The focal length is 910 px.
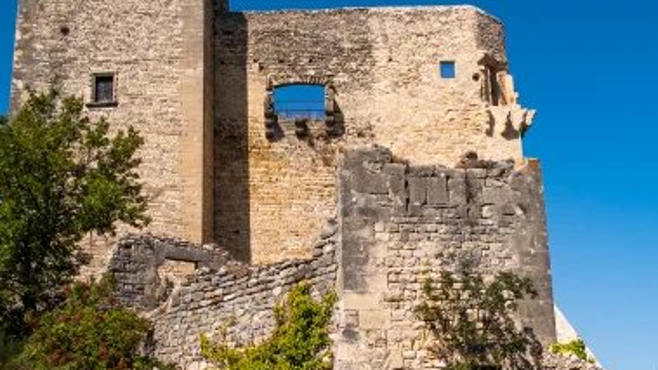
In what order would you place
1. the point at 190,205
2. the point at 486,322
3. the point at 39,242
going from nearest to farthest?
the point at 486,322 → the point at 39,242 → the point at 190,205

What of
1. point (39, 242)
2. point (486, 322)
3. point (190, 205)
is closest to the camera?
point (486, 322)

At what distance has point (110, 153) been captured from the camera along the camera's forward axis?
58.9 ft

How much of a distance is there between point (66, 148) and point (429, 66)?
10881 mm

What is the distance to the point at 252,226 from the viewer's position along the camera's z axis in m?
23.4

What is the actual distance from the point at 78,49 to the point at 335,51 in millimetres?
6753

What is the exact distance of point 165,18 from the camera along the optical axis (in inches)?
894

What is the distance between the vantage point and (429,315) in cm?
998

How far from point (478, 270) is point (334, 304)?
66.7 inches

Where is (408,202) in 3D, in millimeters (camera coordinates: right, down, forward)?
(918, 200, 10422)

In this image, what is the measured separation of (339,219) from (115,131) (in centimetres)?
1286

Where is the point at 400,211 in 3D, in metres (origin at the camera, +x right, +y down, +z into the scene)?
(0.81, 0.30, 10.37)

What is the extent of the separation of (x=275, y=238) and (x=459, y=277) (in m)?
13.4

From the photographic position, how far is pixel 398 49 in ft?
81.9

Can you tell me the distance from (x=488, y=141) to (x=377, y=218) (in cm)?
1467

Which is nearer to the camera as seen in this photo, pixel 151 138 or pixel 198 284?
pixel 198 284

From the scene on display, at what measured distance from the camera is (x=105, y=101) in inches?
873

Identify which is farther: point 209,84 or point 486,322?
point 209,84

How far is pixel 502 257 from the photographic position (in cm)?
1043

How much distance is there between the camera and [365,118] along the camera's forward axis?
24.4 meters

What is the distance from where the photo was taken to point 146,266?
1593cm

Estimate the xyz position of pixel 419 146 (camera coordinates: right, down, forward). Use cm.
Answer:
(241, -102, 2428)

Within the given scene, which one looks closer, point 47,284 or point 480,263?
point 480,263
